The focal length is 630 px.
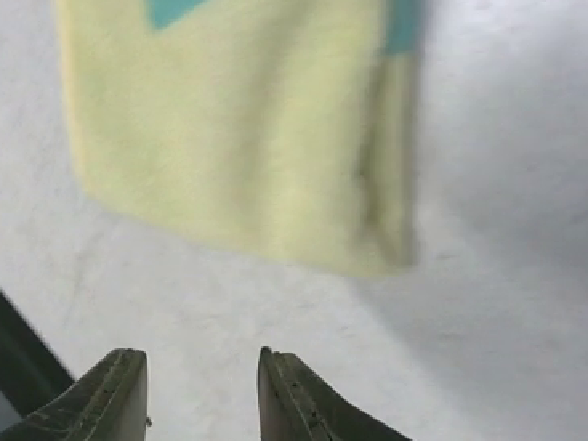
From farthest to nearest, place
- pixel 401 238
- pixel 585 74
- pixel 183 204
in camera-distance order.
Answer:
pixel 183 204 > pixel 401 238 > pixel 585 74

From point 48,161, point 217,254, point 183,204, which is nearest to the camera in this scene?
point 183,204

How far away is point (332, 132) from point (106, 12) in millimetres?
93

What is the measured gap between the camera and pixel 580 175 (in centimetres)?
15.9

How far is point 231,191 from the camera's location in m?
0.210

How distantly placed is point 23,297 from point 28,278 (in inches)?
0.88

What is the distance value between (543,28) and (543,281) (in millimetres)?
64

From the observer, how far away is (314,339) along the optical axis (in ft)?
0.781

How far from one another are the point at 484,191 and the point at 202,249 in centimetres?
11.8

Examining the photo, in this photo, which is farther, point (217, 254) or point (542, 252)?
point (217, 254)

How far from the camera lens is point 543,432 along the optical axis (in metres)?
0.197

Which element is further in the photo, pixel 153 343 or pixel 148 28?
pixel 153 343

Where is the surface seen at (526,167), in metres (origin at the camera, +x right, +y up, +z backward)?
(0.056, 0.013, -0.166)

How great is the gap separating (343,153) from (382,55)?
0.029 m

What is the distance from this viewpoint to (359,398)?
0.238 meters

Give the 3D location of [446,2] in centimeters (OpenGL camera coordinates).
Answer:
(3.5, 5.1, -16.0)

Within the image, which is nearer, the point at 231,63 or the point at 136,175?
the point at 231,63

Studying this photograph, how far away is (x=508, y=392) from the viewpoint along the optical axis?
0.198 meters

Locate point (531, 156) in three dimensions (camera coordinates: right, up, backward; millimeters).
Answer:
(57, 15, -164)

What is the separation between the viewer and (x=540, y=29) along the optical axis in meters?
0.151

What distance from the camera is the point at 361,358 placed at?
228 millimetres

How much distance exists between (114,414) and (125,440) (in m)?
0.021

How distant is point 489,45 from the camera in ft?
0.520
